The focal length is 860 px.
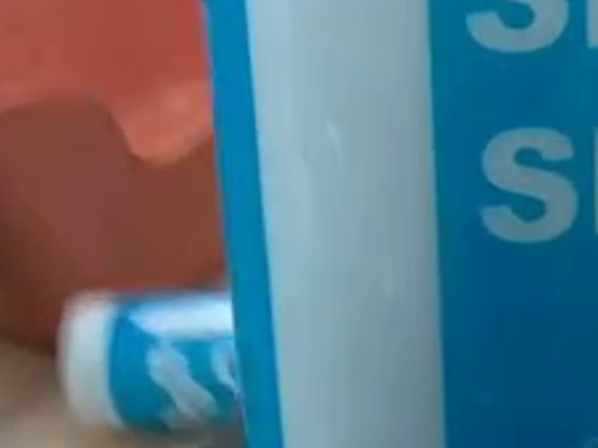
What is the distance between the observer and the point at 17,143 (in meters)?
0.321

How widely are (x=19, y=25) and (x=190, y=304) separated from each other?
0.269m

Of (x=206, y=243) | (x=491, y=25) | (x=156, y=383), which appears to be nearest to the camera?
(x=491, y=25)

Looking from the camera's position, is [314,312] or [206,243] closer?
[314,312]

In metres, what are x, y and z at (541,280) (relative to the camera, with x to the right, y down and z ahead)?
(0.018, 0.004, 0.061)

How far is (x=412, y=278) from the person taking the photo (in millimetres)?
63

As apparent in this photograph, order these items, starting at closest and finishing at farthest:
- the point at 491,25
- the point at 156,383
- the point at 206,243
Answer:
the point at 491,25 → the point at 156,383 → the point at 206,243

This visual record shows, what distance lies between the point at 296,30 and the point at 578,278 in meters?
0.028

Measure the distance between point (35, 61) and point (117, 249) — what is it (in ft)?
0.706

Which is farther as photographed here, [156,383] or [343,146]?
[156,383]

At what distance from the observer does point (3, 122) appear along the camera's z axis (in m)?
0.316

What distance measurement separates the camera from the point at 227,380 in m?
0.305

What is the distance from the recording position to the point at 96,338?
0.319 metres

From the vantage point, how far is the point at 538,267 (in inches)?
2.42

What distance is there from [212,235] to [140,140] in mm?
210

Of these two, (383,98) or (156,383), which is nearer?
(383,98)

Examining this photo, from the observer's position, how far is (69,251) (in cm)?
35.0

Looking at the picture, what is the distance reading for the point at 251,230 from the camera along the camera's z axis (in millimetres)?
71

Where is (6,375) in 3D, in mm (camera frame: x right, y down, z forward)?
(-129, 69, 401)

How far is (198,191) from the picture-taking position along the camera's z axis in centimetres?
38.4

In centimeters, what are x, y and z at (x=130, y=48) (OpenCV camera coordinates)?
(-10.5, -11.1, 58.7)

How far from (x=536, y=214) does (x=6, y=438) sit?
343mm
